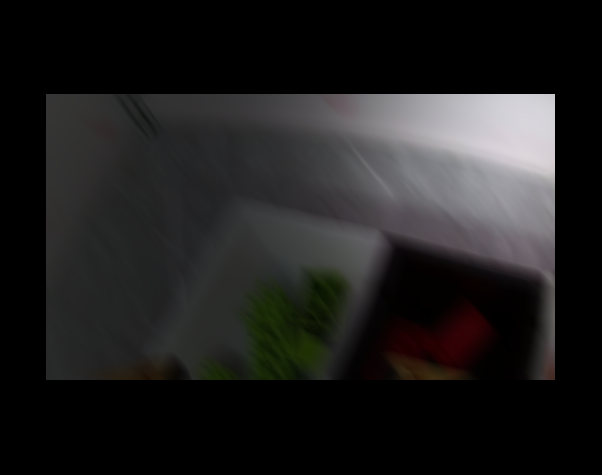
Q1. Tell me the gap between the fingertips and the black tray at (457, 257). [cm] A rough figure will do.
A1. 14

